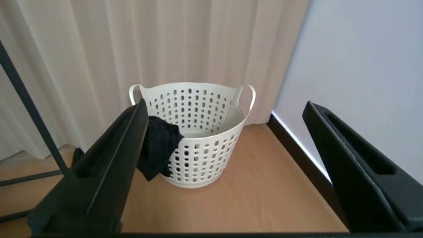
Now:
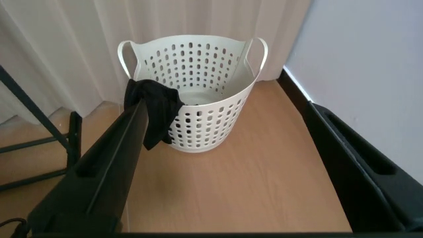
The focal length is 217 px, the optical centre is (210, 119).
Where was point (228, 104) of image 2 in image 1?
[222, 138]
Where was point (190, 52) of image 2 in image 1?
[189, 97]
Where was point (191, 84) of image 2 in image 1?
[189, 126]
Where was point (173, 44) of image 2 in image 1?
[175, 90]
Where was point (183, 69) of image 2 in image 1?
[182, 112]
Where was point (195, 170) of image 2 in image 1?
[191, 206]
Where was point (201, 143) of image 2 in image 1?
[197, 177]
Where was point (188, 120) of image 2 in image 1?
[186, 153]
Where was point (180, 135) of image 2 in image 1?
[178, 169]
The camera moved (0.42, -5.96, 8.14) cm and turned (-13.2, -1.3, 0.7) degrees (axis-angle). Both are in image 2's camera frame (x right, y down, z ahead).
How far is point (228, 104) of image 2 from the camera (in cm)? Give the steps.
Same point in image 1: (222, 138)
Lens distortion: small
Without the rotation = (222, 138) rotated by (13.2, 1.3, -0.7) degrees = (227, 88)
Disparity in y = 88 − 104 = -16 px
Pixels from centre = 88 − 119 = -31 px
Depth = (focal length × move down − pixels from centre × move ahead) / disparity = (217 × (-5.96) − (-31) × 8.14) / (-16) = (-1293.32 − (-252.34)) / (-16) = -1040.98 / (-16) = 65.1 cm
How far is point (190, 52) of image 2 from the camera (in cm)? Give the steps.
Same point in image 1: (189, 97)
Lens distortion: small
Without the rotation = (189, 97) rotated by (13.2, 1.3, -0.7) degrees = (192, 45)
Disparity in y = 45 − 52 = -7 px, too small to triangulate
Depth ≈ 89.6 cm
